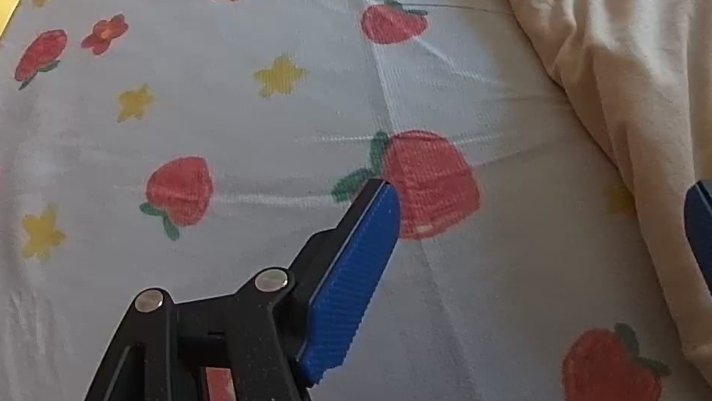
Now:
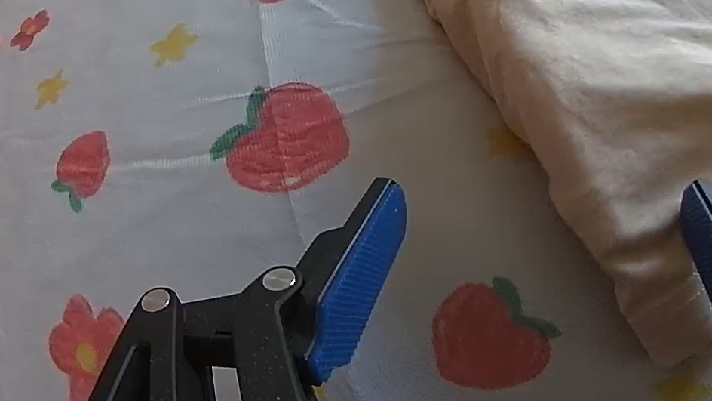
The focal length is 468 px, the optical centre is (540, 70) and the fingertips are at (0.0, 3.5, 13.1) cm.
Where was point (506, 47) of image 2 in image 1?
[628, 118]
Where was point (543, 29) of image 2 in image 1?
[658, 100]
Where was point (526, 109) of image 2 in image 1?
[642, 173]
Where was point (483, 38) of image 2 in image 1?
[607, 107]
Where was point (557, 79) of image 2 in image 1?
[669, 147]
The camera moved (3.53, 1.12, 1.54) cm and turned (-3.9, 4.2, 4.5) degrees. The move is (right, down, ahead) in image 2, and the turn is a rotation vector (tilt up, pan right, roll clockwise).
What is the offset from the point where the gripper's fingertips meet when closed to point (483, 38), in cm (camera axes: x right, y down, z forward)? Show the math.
Same point in image 1: (607, 107)
Lens distortion: small
Without the rotation = (607, 107) rotated by (3.9, -4.2, -4.5) degrees = (574, 71)
Parallax in x = 574 - 483 = 91 px
Pixels from centre = 574 - 540 = 34 px
Depth = (focal length * move right - pixels from centre * move ahead) / parallax = (468 * 3.53 - 34 * 1.54) / 91 = (1652.04 - 52.36) / 91 = 1599.68 / 91 = 17.6 cm
Right of the camera = (x - centre x) * depth / focal length = (483 - 540) * 17.6 / 468 = -2.1 cm
Down from the camera = (y - centre y) * depth / focal length = (38 - 70) * 17.6 / 468 = -1.2 cm
From the fingertips = (right, down, depth) - fingertips = (-2.1, -1.2, 17.6) - (0.0, 3.5, 13.1) = (-2.1, -4.7, 4.5) cm
Is that point where the fingertips would close? no
